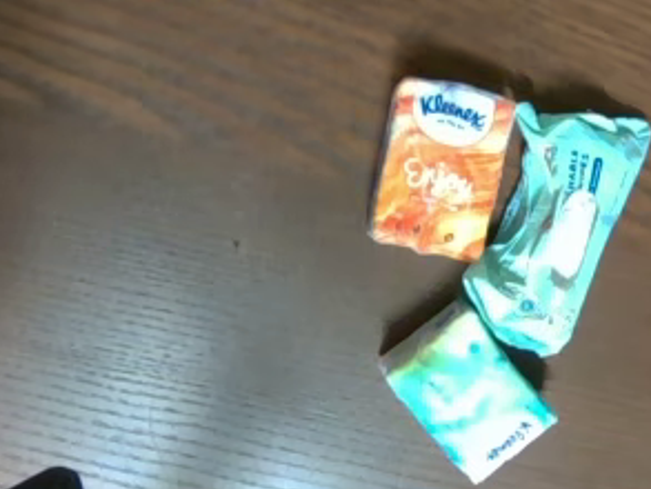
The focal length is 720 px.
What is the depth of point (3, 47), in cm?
30.0
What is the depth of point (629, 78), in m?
0.355
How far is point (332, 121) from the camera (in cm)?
33.1
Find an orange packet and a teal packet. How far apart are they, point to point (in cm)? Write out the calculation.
Orange packet: at (449, 121), depth ≈ 31.0 cm
Teal packet: at (587, 147), depth ≈ 32.3 cm
Offset in the image plane ≈ 6.3 cm
Depth offset = 32.3 − 31.0 = 1.3 cm
Straight-line distance = √(offset in the image plane² + depth offset²) = √(6.3² + 1.3²) = 6.4 cm
